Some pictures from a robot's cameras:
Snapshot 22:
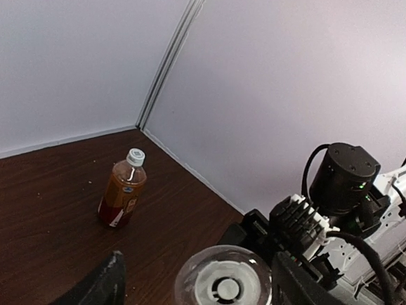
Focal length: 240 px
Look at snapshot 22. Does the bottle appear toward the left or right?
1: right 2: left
2: left

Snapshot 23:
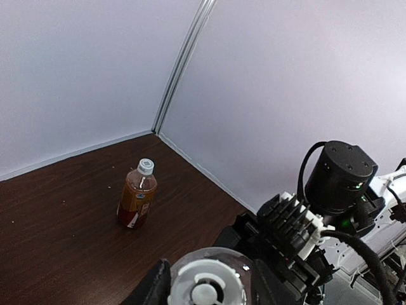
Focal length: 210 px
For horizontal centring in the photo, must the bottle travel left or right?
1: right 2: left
1: right

